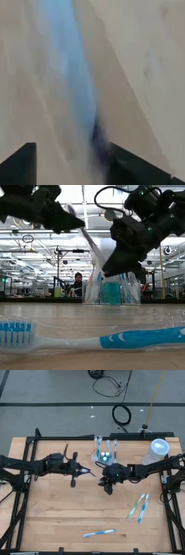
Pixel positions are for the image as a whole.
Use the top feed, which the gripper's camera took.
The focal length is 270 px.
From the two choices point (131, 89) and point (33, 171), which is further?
point (131, 89)

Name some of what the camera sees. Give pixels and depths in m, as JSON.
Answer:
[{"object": "brush", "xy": [87, 113], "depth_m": 0.205}]

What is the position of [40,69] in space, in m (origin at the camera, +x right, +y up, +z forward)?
(-0.046, 0.020, 0.233)

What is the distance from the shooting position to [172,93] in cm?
20.1

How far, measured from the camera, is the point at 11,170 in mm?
74

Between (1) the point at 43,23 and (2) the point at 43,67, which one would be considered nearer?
(2) the point at 43,67

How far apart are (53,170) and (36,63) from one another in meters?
0.10

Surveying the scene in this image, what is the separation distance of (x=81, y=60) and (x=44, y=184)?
0.339ft

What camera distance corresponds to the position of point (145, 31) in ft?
0.76

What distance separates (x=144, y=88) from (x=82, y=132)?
0.06 meters

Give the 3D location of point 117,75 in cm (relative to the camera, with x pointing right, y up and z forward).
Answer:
(1.8, 1.3, 21.6)

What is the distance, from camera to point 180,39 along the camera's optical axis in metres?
0.22

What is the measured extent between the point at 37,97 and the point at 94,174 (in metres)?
0.08

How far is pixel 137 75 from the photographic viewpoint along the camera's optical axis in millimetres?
213

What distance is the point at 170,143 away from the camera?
0.604 ft

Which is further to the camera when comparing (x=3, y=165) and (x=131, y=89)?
(x=131, y=89)

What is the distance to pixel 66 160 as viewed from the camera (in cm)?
19.0

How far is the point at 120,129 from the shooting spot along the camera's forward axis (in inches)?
7.65
